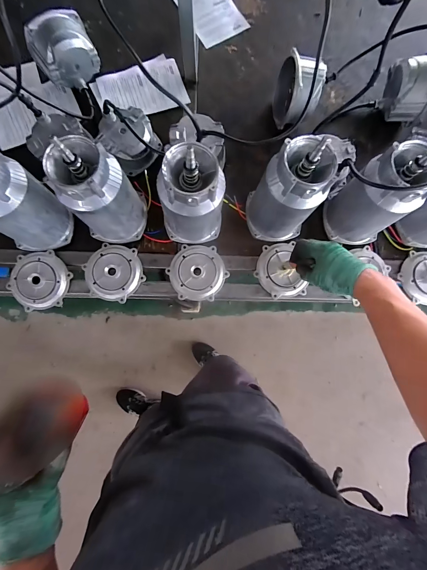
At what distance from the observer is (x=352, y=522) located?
189 mm

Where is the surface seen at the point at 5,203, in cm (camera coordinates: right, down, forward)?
(-35.3, -13.8, 44.2)

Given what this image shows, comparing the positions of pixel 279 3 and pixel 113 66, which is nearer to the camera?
pixel 113 66

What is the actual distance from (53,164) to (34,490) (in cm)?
44.9

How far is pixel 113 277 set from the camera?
58.4 centimetres

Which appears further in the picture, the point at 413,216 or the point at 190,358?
the point at 190,358

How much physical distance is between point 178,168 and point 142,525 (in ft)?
1.511

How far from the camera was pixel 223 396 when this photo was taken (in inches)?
19.65

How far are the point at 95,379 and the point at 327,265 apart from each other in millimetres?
1285

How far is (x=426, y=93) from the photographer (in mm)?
580

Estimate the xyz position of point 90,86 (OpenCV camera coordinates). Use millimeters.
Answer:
(-313, -502, 662)

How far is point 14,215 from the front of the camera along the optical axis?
0.467 metres

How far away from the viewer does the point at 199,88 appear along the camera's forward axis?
680 millimetres

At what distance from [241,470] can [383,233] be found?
619mm

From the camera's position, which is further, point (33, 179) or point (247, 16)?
point (247, 16)

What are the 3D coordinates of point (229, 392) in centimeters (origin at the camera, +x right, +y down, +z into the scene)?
(3.2, 21.3, 51.8)

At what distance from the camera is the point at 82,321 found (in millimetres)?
1404

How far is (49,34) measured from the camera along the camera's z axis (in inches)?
21.27

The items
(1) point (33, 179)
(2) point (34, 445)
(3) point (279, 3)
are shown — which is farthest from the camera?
(3) point (279, 3)

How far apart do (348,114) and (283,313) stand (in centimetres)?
97.0

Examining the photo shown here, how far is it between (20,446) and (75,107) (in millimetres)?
771

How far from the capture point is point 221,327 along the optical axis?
139.4 cm

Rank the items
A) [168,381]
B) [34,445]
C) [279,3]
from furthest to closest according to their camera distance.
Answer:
[168,381] > [279,3] > [34,445]
